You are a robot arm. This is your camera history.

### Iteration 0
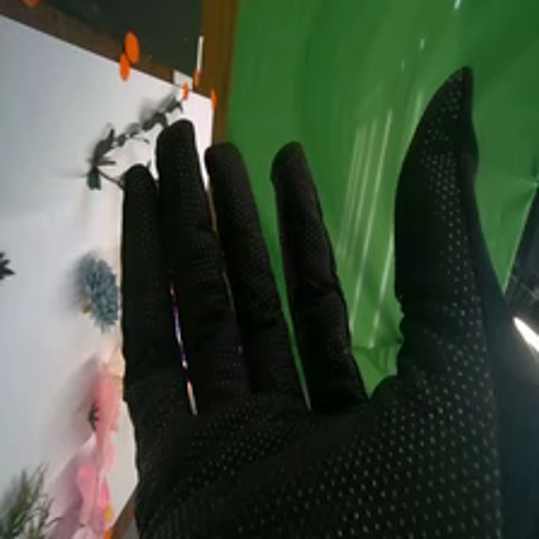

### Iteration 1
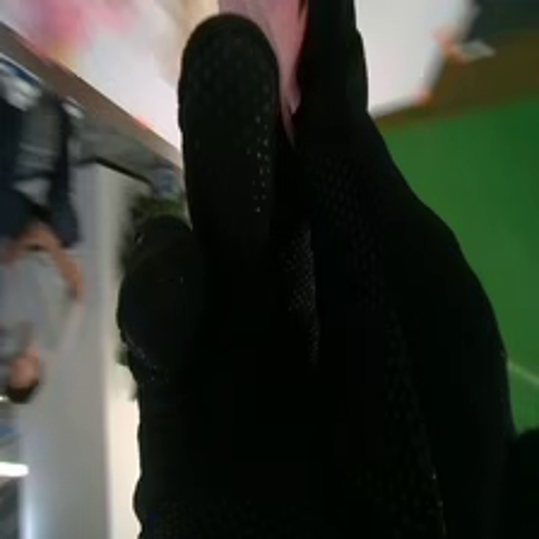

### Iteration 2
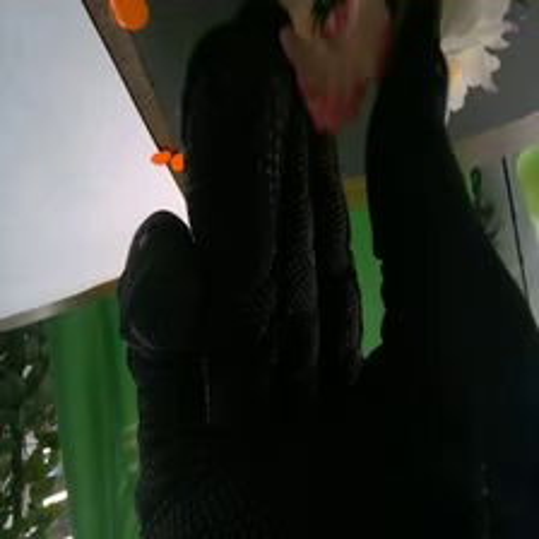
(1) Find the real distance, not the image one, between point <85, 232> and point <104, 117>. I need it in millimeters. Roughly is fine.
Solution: 122
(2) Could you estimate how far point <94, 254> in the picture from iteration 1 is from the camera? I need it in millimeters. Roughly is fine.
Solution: 2777
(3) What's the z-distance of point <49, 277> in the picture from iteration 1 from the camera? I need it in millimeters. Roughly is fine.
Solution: 2177
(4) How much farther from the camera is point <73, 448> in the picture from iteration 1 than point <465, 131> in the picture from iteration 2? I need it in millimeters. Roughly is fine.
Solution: 2429
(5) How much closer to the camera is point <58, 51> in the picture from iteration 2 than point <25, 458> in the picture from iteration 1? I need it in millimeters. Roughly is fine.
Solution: 2748
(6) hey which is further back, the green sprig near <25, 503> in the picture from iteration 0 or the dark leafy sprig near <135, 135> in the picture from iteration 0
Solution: dark leafy sprig
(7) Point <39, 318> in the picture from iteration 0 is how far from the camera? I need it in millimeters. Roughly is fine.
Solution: 199
